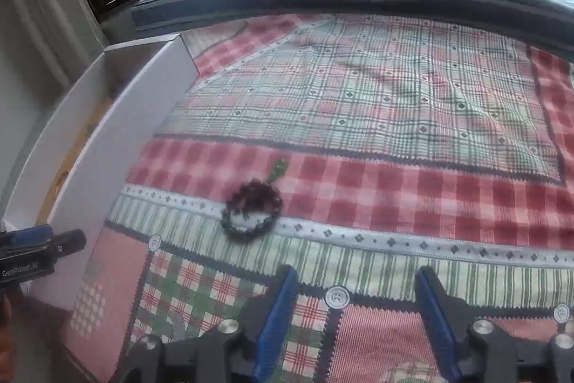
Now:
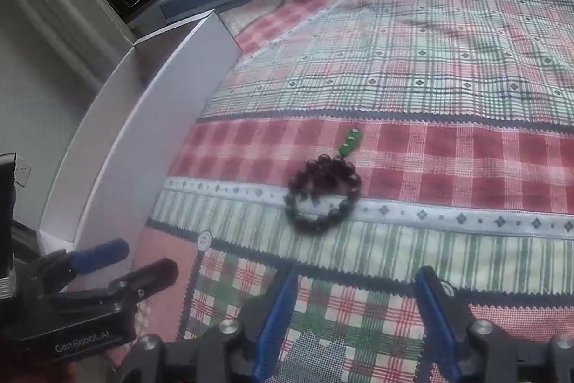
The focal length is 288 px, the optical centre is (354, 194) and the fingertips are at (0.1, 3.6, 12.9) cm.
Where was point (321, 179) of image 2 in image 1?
[252, 199]
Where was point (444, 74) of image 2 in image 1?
[364, 116]
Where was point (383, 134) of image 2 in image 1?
[304, 165]
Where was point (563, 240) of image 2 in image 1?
[448, 260]
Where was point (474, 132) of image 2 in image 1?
[379, 168]
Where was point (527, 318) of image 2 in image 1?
[412, 321]
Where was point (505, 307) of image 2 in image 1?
[393, 310]
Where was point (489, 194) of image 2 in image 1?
[385, 220]
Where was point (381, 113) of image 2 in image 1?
[306, 146]
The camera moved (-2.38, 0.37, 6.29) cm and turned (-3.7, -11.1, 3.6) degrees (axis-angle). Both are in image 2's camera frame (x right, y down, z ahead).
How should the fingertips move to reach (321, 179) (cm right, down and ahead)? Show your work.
Match in image 1: (252, 199)
Lens distortion: too large to triangulate
Depth by eye ≈ 27.0 cm
Right of the camera = (x − centre x) × depth / focal length = (321 − 354) × 27.0 / 288 = -3.1 cm
Down from the camera = (y − centre y) × depth / focal length = (179 − 194) × 27.0 / 288 = -1.4 cm
From the fingertips = (right, down, depth) − fingertips = (-3.1, -1.4, 27.0) − (0.1, 3.6, 12.9) = (-3.2, -5.0, 14.1) cm
Between the fingers? no
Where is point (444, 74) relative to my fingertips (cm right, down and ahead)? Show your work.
Match in image 1: (364, 116)
Lens distortion: too large to triangulate
Depth by eye ≈ 28.4 cm
Right of the camera ≈ 9.9 cm
Down from the camera ≈ -13.1 cm
From the fingertips = (right, down, depth) − fingertips = (9.9, -13.1, 28.4) − (0.1, 3.6, 12.9) = (9.8, -16.7, 15.5) cm
Between the fingers? no
